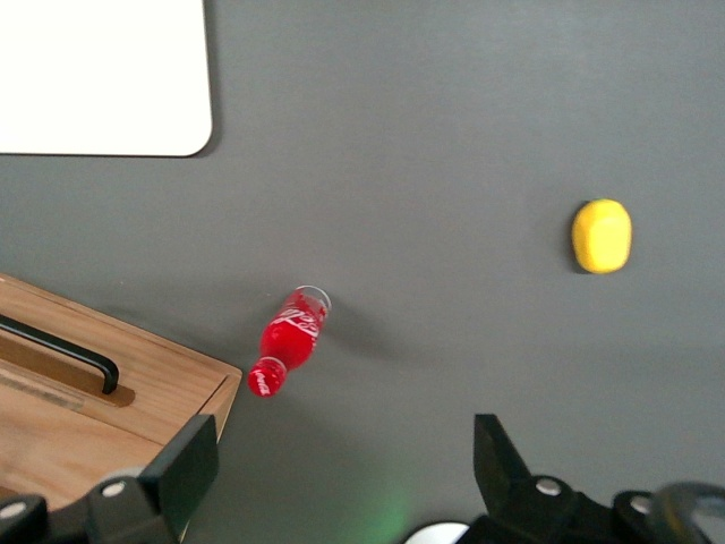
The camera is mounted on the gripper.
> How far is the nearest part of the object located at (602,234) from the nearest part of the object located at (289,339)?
280 mm
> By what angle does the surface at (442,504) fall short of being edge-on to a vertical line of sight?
90 deg
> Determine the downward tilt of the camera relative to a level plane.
74 deg
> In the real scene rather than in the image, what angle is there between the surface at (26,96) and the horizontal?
1 deg
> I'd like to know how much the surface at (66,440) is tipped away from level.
81 deg
